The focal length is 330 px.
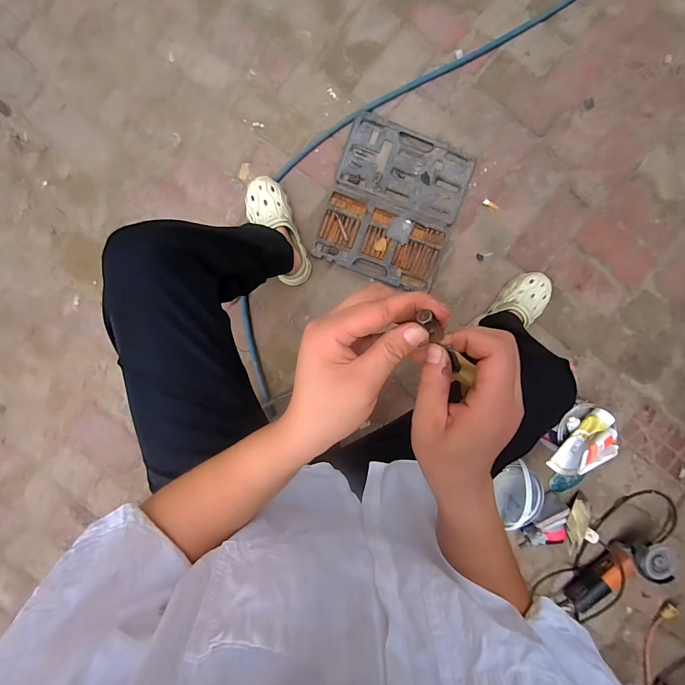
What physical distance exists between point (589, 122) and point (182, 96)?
1074mm

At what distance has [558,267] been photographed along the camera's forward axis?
2.980 feet

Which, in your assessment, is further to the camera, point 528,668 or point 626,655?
point 626,655

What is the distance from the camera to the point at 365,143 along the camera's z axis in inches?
34.18

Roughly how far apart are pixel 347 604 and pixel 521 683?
0.114 metres

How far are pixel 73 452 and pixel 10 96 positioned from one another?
3.056 ft

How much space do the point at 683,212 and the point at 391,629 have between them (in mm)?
1246

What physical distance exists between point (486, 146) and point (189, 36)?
32.52 inches

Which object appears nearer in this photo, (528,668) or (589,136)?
(528,668)

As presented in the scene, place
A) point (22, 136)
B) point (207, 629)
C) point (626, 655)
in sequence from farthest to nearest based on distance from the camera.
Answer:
point (626, 655), point (22, 136), point (207, 629)

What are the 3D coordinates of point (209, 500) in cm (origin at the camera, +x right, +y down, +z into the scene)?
(-10.4, 12.3, 26.0)

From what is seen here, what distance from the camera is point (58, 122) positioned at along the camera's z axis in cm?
85.6

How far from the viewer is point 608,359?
93.5cm

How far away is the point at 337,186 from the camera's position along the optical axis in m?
0.867

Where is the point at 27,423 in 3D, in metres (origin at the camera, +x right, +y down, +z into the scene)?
(-0.839, 0.216, 0.889)

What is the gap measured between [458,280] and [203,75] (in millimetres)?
867

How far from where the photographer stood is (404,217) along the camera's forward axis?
34.36 inches

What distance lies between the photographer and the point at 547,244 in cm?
92.1

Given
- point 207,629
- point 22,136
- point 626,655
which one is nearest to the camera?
point 207,629

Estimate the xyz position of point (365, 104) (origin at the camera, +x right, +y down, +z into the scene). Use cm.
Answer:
(5.9, -62.2, 87.2)

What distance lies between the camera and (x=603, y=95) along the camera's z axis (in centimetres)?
84.9

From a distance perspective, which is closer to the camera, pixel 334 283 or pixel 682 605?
pixel 334 283

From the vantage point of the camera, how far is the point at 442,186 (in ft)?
2.900
